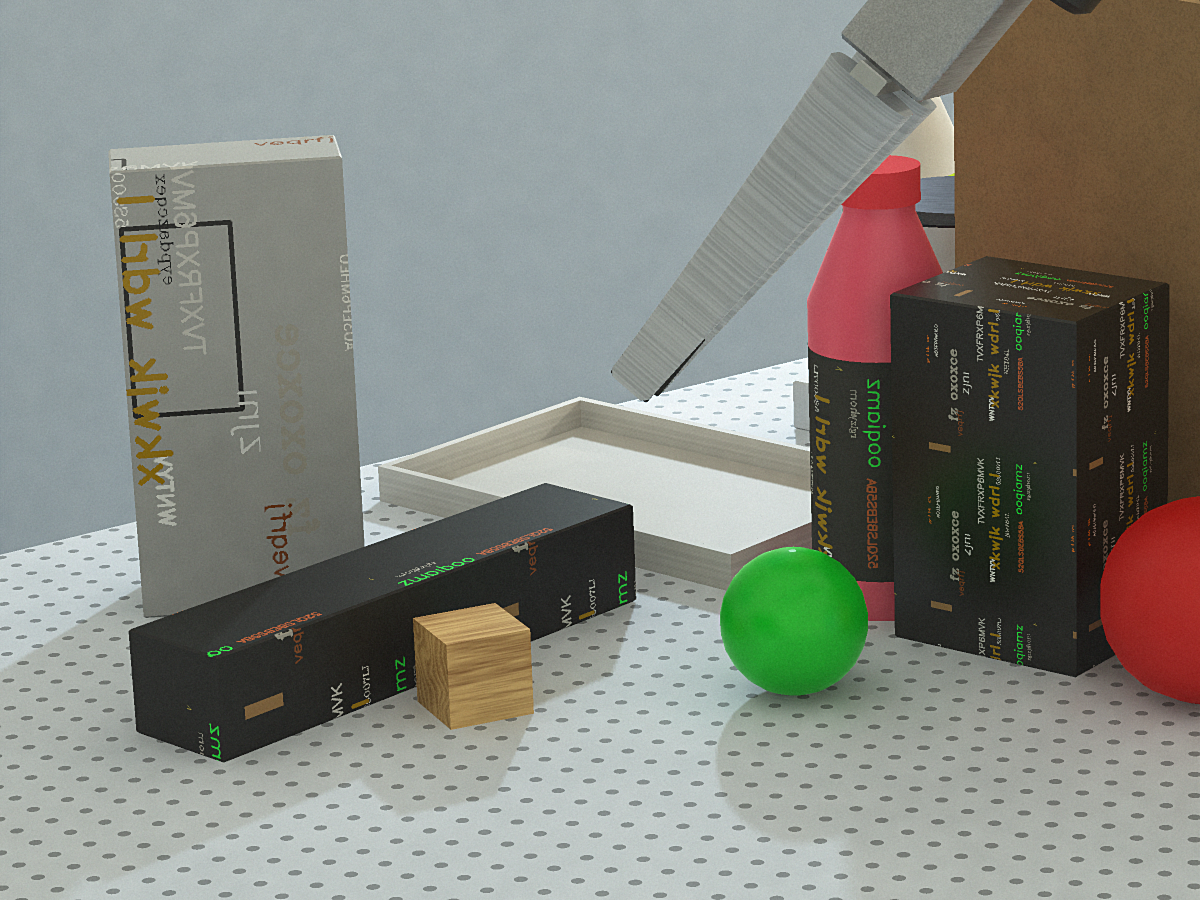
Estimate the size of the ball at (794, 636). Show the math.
Actual span ≈ 5.0 cm
Edges: (794, 547), (794, 695)
Span in pixels = 695 − 547 = 148 px
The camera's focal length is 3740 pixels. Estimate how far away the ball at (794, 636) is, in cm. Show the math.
Distance from the camera = focal length × actual span / span in pixels = 3740 × 5.0 / 148 = 126.4 cm
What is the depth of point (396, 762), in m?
1.24
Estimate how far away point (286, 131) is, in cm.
375.4
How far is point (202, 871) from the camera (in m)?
1.16
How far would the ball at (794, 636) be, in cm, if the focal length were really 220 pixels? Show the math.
Distance from the camera = focal length × actual span / span in pixels = 220 × 5.0 / 148 = 7.4 cm
